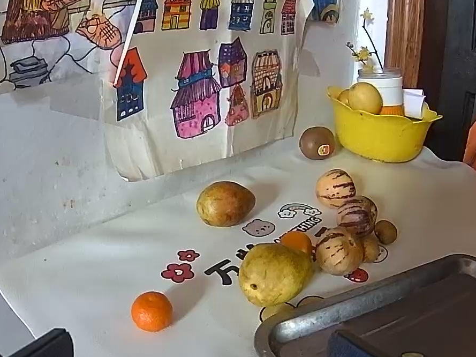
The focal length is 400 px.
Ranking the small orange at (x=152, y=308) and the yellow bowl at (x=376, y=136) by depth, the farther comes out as the yellow bowl.
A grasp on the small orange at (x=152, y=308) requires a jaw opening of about 1.3 inches.
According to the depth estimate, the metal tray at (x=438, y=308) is 13.2 inches from the camera.
